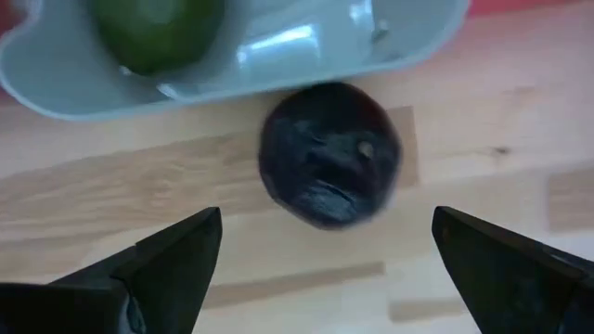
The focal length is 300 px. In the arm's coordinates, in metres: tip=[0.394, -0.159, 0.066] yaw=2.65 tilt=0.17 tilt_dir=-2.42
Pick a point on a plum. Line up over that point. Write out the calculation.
Plum: pixel (330, 152)
Going straight down, the gripper lands at: (322, 210)
Error right in the picture ≈ 0.003 m
Error up in the picture ≈ 0.023 m
Picture right, in the arm's axes = (cos(yaw), sin(yaw)) = (cos(2.65), sin(2.65)) = (-0.882, 0.472)
Picture up, in the arm's axes = (-sin(yaw), cos(yaw)) = (-0.472, -0.882)
Move = error right * picture right + error up * picture up = 0.003 * (-0.882, 0.472) + 0.023 * (-0.472, -0.882) = (-0.014, -0.019) m
New position = tip + move = (0.394, -0.159) + (-0.014, -0.019) = (0.380, -0.178) m
Length of the move = sqrt((-0.014)^2 + (-0.019)^2) = 0.024 m
Lined up before the move (within 0.02 m)? 0.024 >= 0.02, so no
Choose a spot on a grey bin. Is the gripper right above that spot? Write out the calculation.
Grey bin: pixel (277, 56)
Going straight down, the gripper lands at: (322, 210)
Error right in the picture ≈ -0.018 m
Error up in the picture ≈ 0.069 m
Picture right, in the arm's axes = (cos(yaw), sin(yaw)) = (cos(2.65), sin(2.65)) = (-0.882, 0.472)
Picture up, in the arm's axes = (-sin(yaw), cos(yaw)) = (-0.472, -0.882)
Move = error right * picture right + error up * picture up = -0.018 * (-0.882, 0.472) + 0.069 * (-0.472, -0.882) = (-0.017, -0.069) m
New position = tip + move = (0.394, -0.159) + (-0.017, -0.069) = (0.377, -0.228) m
Length of the move = sqrt((-0.017)^2 + (-0.069)^2) = 0.071 m
Lined up (within 0.02 m)? 0.071 >= 0.02, so no
